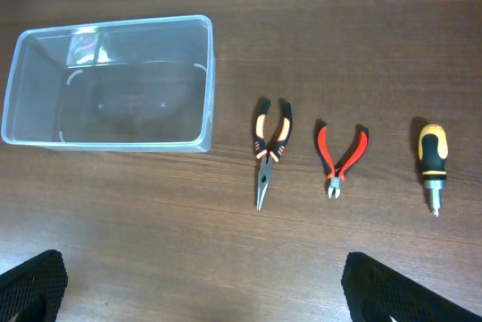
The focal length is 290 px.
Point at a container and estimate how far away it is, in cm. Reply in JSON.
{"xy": [110, 90], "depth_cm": 52.4}
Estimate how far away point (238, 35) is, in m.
0.493
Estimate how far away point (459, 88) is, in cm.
40.8
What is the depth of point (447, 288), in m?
0.368
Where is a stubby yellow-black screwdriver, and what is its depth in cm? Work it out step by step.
Position in the image: (433, 146)
Edge pixels: (433, 124), (433, 213)
Apparent span = 213 - 124 = 89 px
Physical span ~ 11.8 cm
Depth = focal length * physical span / apparent span = 290 * 11.8 / 89 = 38.4 cm
